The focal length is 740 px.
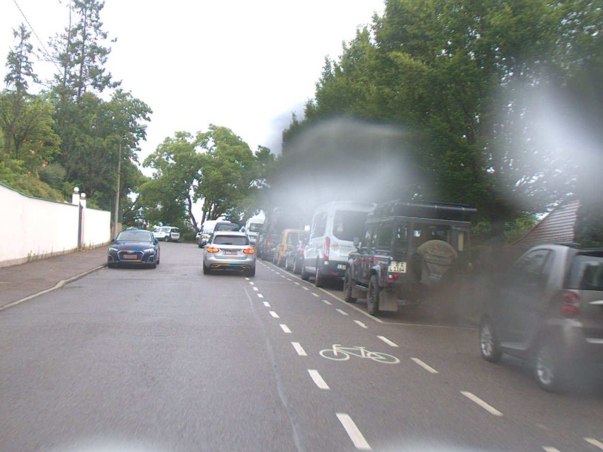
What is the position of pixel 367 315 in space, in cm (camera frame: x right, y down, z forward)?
(131, 168, 1475)

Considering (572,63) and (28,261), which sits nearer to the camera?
(572,63)

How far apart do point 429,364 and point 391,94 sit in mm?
8087

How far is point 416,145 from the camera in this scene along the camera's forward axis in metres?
16.9

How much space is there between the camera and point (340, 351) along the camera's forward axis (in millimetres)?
9641

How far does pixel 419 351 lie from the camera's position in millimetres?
10448

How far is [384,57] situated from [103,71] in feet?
155

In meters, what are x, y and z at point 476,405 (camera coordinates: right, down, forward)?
(1.64, 1.60, 7.05)

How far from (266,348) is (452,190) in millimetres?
7900

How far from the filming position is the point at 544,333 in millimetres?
8377

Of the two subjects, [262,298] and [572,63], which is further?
[262,298]

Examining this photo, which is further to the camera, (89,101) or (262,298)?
(89,101)

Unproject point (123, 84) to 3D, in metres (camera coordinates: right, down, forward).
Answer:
(-13.95, -10.59, 57.33)

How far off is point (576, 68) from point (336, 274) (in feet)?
28.4

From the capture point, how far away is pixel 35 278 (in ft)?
65.3

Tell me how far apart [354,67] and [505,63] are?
9.94m

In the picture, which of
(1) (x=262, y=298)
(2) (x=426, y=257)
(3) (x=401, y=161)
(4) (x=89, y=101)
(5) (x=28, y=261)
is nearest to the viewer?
(2) (x=426, y=257)

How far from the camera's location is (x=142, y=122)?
53529mm

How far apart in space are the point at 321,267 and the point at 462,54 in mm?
8798

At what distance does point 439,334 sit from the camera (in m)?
12.3

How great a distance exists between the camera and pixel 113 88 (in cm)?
5700

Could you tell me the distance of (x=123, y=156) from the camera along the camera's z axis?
54.6 meters

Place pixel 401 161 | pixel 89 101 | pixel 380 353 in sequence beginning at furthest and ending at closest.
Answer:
1. pixel 89 101
2. pixel 401 161
3. pixel 380 353
